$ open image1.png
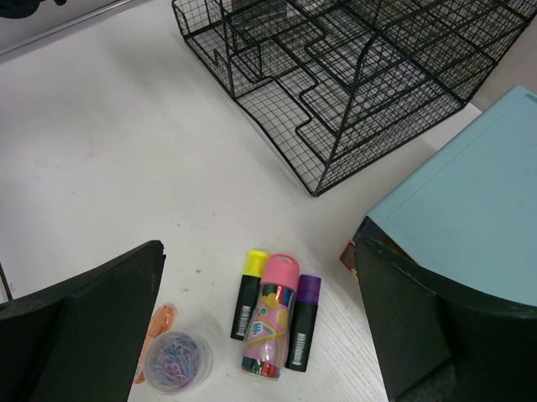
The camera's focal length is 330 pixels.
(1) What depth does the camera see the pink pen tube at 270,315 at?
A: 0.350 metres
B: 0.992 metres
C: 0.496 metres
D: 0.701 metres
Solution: A: 0.350 metres
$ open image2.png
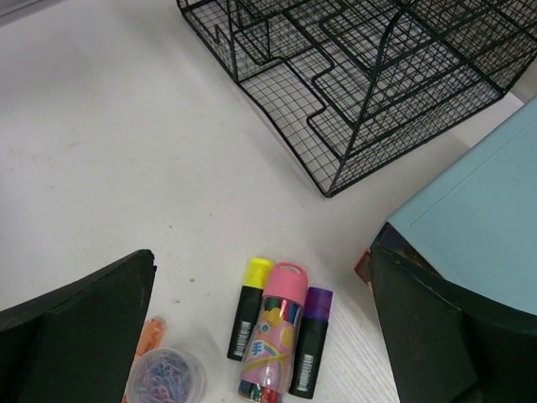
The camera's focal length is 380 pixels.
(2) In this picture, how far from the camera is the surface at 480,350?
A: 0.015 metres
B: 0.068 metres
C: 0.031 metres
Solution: B: 0.068 metres
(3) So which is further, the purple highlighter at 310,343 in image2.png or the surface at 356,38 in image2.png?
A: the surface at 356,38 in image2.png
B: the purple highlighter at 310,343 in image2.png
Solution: A: the surface at 356,38 in image2.png
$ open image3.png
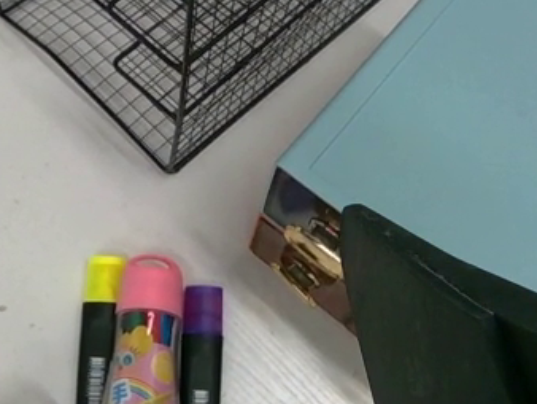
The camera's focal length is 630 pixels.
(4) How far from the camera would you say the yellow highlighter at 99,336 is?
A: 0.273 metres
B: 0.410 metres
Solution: B: 0.410 metres
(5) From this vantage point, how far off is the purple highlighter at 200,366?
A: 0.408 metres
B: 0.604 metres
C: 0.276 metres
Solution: A: 0.408 metres
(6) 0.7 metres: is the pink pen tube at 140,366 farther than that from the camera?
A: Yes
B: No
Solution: B: No
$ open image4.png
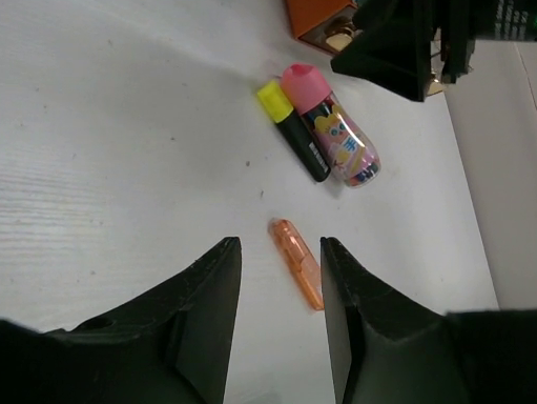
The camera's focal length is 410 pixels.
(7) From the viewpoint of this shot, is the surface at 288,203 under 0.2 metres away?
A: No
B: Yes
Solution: A: No
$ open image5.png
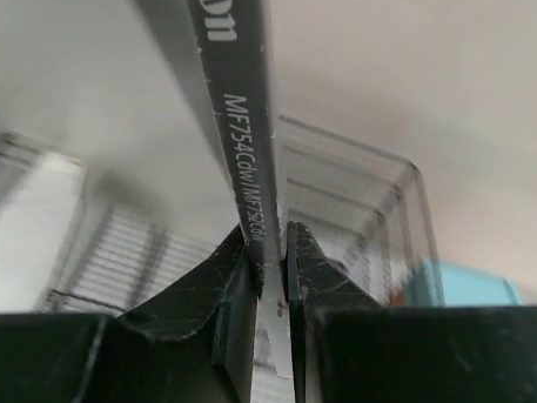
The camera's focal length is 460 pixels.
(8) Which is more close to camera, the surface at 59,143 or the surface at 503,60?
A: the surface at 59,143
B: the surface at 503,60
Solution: B: the surface at 503,60
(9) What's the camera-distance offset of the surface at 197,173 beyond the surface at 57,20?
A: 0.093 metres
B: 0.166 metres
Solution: B: 0.166 metres
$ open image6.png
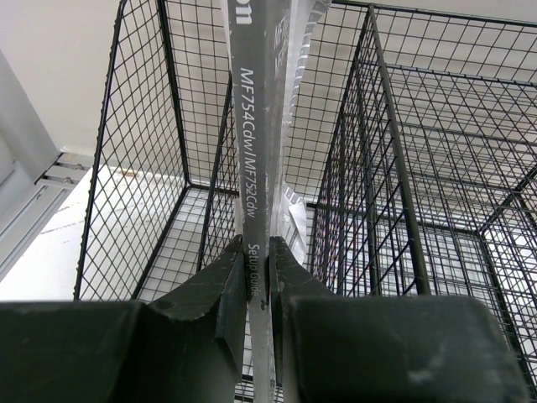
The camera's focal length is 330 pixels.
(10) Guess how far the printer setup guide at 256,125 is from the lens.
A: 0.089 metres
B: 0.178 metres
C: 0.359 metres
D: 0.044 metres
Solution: A: 0.089 metres
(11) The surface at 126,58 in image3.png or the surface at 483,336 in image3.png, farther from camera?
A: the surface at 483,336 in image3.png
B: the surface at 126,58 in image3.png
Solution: B: the surface at 126,58 in image3.png
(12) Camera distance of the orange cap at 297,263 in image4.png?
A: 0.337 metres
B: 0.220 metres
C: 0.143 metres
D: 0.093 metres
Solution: A: 0.337 metres
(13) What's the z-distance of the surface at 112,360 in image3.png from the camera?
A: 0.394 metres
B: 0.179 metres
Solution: A: 0.394 metres
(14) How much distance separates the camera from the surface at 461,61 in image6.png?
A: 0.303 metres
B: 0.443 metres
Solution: A: 0.303 metres
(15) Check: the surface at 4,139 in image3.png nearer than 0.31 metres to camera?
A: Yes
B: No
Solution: B: No
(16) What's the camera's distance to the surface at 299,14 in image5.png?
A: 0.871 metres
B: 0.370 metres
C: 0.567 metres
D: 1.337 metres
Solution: C: 0.567 metres
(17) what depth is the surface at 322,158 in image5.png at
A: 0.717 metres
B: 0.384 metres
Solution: A: 0.717 metres
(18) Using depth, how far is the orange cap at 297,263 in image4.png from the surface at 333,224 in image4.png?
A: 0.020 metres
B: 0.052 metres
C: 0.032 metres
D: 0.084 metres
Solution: D: 0.084 metres
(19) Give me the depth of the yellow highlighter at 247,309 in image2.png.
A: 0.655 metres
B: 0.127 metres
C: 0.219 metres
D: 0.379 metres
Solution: D: 0.379 metres
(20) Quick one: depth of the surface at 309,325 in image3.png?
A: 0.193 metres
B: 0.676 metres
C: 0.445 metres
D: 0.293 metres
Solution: C: 0.445 metres
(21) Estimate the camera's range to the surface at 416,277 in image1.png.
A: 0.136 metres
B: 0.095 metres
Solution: B: 0.095 metres
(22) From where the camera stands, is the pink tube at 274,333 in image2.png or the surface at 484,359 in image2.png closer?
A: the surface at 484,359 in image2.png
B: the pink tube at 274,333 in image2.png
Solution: A: the surface at 484,359 in image2.png
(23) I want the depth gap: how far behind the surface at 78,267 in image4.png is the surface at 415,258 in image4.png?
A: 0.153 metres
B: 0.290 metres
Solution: B: 0.290 metres
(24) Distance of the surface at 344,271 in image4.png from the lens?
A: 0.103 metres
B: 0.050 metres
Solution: A: 0.103 metres
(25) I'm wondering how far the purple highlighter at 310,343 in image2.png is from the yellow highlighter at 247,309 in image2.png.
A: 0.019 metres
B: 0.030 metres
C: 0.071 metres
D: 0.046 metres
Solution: C: 0.071 metres
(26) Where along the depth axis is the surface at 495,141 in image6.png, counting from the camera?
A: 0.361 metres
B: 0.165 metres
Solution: A: 0.361 metres
